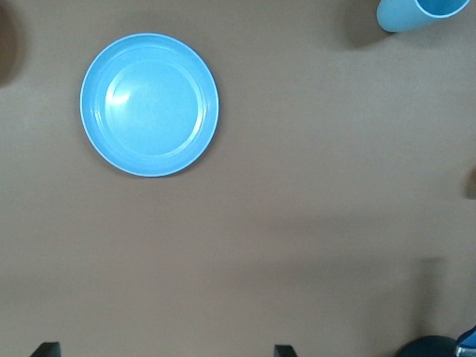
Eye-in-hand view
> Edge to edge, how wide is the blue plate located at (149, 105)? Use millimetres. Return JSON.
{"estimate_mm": 202}
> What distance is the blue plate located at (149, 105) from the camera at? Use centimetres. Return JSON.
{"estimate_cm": 53.4}
